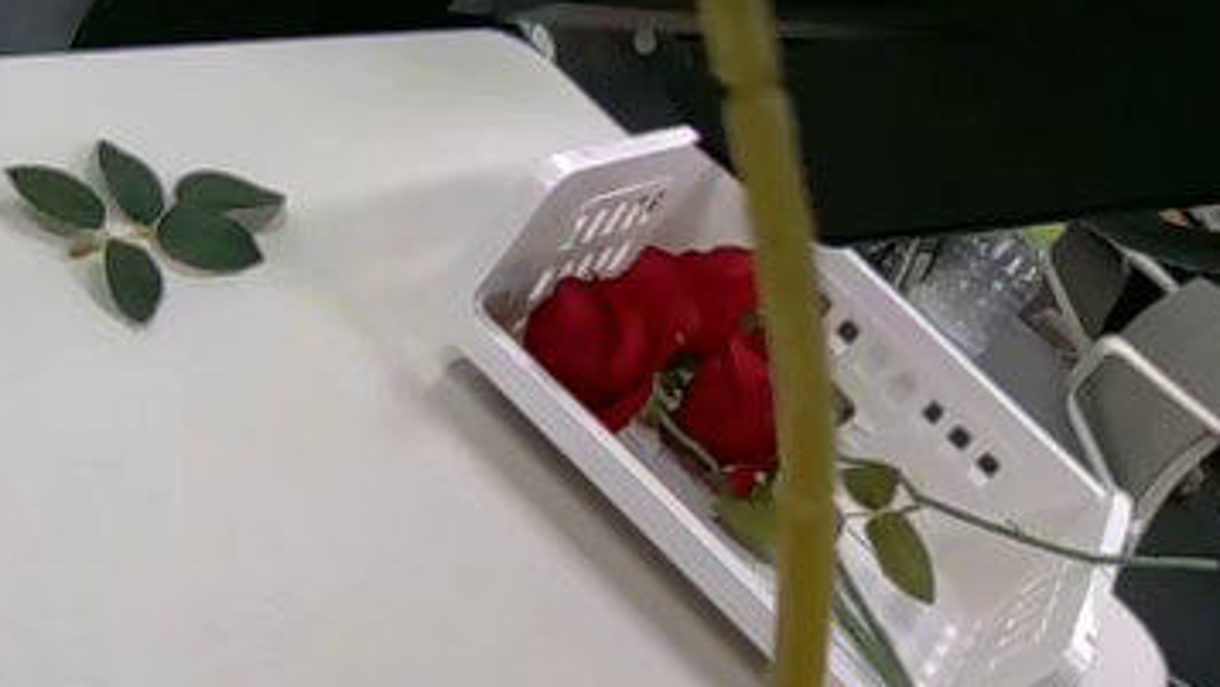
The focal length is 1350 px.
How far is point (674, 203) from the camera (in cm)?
85.7
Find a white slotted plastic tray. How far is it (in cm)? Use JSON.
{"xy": [996, 637], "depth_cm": 76.2}
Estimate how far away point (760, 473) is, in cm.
75.7
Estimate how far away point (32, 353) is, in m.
0.536
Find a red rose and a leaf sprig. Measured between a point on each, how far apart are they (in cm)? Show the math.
Red rose: pixel (729, 401), depth ≈ 74.0 cm
Leaf sprig: pixel (206, 220), depth ≈ 65.9 cm
Gap in the image plane ≈ 27.4 cm
Depth gap = 74.0 − 65.9 = 8.1 cm
Total distance = √(gap in the image plane² + depth gap²) = √(27.4² + 8.1²) = 28.6 cm
